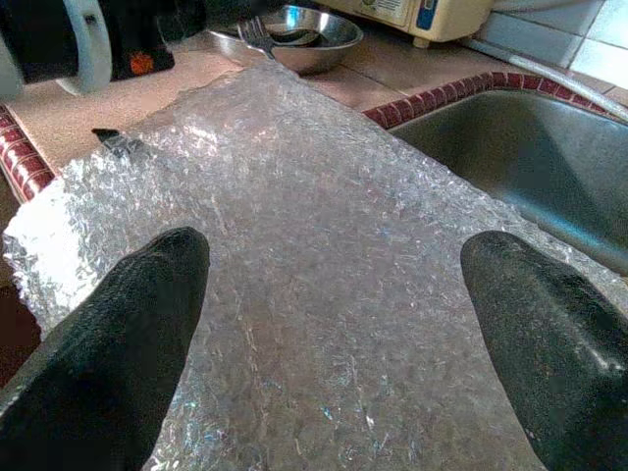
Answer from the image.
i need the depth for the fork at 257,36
around 34.2 centimetres
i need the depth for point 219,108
around 22.2 centimetres
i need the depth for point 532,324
around 7.1 centimetres
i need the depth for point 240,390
around 12.1 centimetres
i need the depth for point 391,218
around 16.9 centimetres
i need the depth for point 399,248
around 15.8 centimetres
